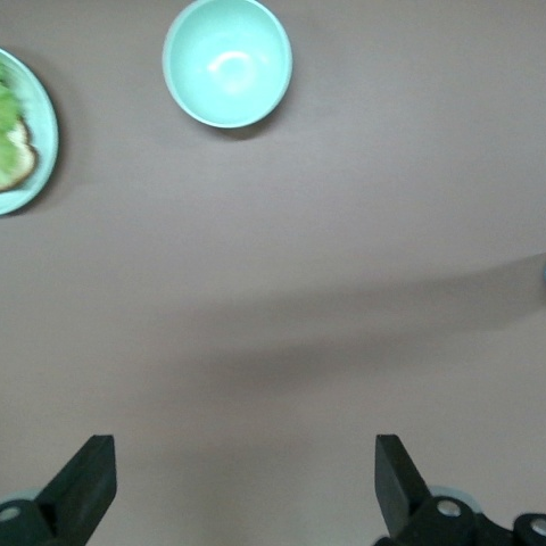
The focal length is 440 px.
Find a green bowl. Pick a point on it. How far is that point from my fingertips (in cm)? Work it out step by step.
Where the fingertips would meet: pixel (246, 444), depth ≈ 16.4 cm
Green bowl: pixel (226, 60), depth ≈ 51.1 cm
Forward = object depth - fingertip depth = 51.1 - 16.4 = 34.7 cm
Right of the fingertips ≈ -4.5 cm
Down from the fingertips ≈ -31.5 cm
Total distance = √(forward² + right² + down²) = √(34.7² + (-4.5)² + (-31.5)²) = 47.1 cm
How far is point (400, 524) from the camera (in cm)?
11.6
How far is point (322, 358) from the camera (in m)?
0.577
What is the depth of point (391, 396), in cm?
58.4
